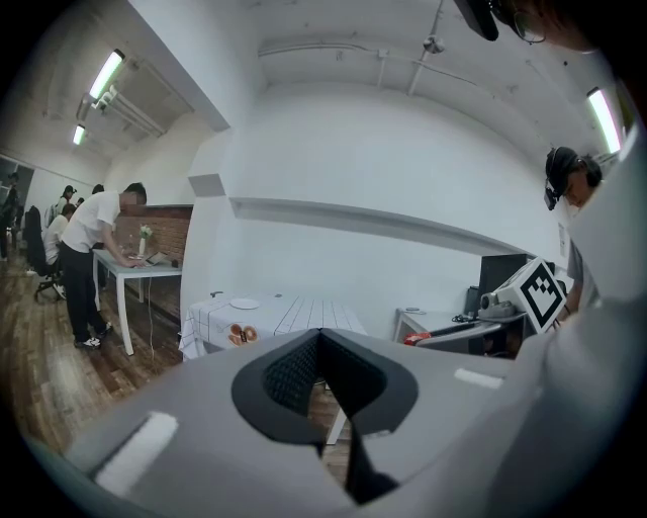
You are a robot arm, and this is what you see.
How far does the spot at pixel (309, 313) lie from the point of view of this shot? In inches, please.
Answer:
32.3in
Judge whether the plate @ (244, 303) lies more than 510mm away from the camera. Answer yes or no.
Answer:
yes
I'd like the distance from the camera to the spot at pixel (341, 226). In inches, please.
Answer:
49.4in
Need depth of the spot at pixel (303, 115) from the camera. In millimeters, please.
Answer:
1160mm
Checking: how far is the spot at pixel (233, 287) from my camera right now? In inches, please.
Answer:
50.4in
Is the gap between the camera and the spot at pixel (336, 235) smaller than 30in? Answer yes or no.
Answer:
no
